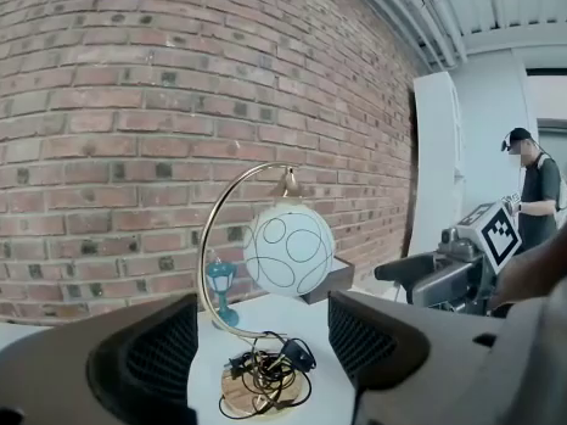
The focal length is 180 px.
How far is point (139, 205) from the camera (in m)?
0.392
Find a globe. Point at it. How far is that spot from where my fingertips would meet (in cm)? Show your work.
Where the fingertips would meet: at (272, 291), depth ≈ 11.0 cm
Globe: at (288, 240), depth ≈ 21.0 cm
Forward = object depth - fingertip depth = 21.0 - 11.0 = 10.0 cm
Right of the fingertips ≈ 2.5 cm
Down from the fingertips ≈ -1.4 cm
Straight-line distance = sqrt(forward^2 + right^2 + down^2) = sqrt(10.0^2 + 2.5^2 + (-1.4)^2) = 10.4 cm
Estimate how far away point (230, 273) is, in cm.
42.5
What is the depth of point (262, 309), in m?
0.513
